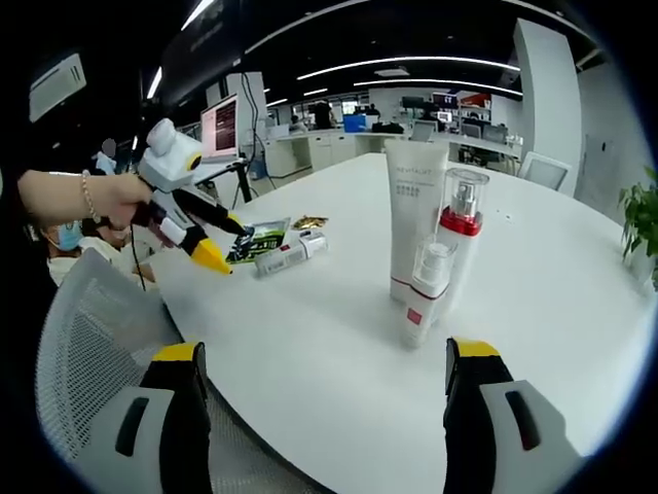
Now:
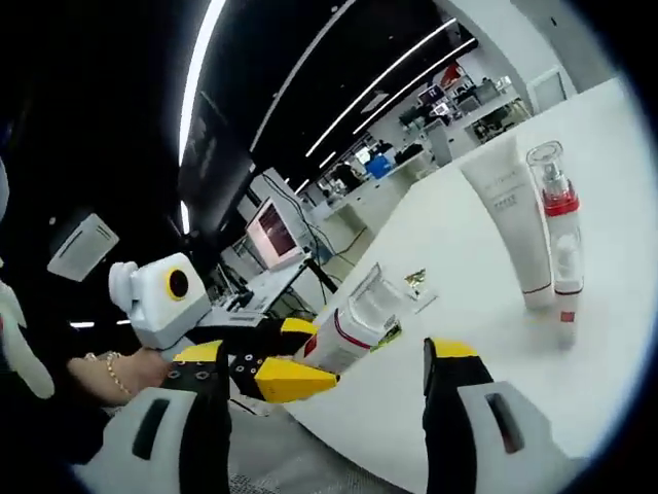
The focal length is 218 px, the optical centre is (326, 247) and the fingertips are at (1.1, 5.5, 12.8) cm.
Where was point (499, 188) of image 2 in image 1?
[408, 176]
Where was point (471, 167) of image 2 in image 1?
[396, 146]
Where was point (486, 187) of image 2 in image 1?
[398, 169]
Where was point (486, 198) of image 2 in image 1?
[394, 177]
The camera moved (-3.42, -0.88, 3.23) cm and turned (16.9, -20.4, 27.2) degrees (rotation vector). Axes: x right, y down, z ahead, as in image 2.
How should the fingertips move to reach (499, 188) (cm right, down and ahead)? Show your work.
In image 1: (408, 176)
Lens distortion: too large to triangulate
Depth ≈ 13.4 cm
Right of the camera ≈ 14.4 cm
Down from the camera ≈ -4.9 cm
Offset = (right, down, depth) - fingertips = (14.4, -4.9, 13.4) - (1.1, 5.5, 12.8) = (13.3, -10.4, 0.6) cm
Is that point where the fingertips would close? no
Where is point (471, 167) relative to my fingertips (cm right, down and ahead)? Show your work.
In image 1: (396, 146)
Lens distortion: too large to triangulate
Depth ≈ 14.3 cm
Right of the camera ≈ 12.1 cm
Down from the camera ≈ -6.7 cm
Offset = (right, down, depth) - fingertips = (12.1, -6.7, 14.3) - (1.1, 5.5, 12.8) = (11.0, -12.2, 1.5) cm
Is that point where the fingertips would close? no
